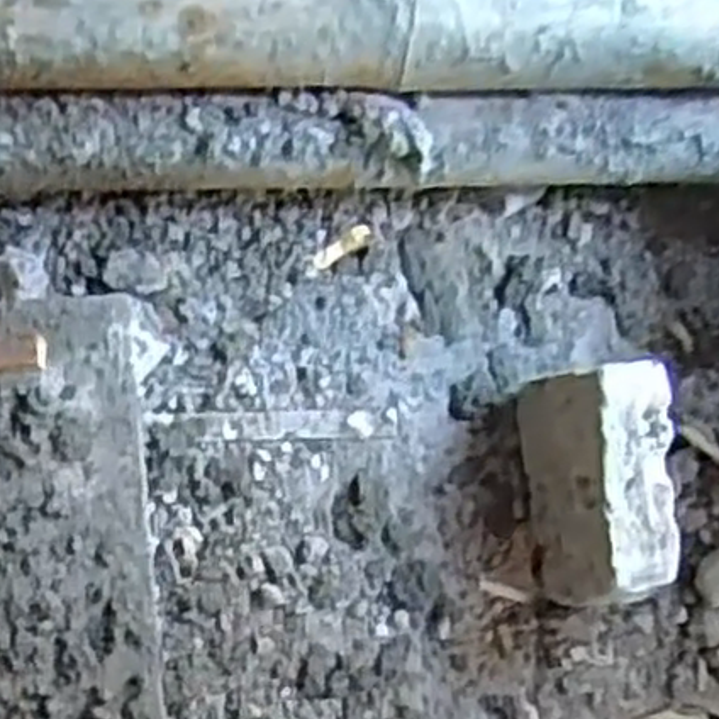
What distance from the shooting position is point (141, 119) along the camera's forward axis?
953mm

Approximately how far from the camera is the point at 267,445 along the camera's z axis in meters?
1.041

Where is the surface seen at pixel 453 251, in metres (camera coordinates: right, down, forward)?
(0.084, -0.096, 1.100)

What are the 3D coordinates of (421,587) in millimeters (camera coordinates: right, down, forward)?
(55, 209, 1056)

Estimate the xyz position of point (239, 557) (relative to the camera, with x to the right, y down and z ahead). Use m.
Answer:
(-0.107, 0.177, 1.024)

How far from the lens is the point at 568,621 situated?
106.5 centimetres

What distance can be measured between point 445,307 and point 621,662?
14.34 inches

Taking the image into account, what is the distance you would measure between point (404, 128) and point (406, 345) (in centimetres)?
20.5

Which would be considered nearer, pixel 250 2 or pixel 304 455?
pixel 250 2

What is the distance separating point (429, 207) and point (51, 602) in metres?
0.490

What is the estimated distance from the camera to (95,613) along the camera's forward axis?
0.942 metres

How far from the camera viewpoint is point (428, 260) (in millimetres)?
1096

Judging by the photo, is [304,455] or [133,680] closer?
[133,680]

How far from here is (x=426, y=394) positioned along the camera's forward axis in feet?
3.529

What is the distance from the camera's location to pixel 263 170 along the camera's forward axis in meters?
0.979

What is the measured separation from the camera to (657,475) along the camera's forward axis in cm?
100.6

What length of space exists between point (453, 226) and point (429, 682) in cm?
41.7

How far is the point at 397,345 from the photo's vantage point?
1.081m

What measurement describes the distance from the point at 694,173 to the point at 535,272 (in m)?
0.157

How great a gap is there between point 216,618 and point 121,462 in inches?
6.66
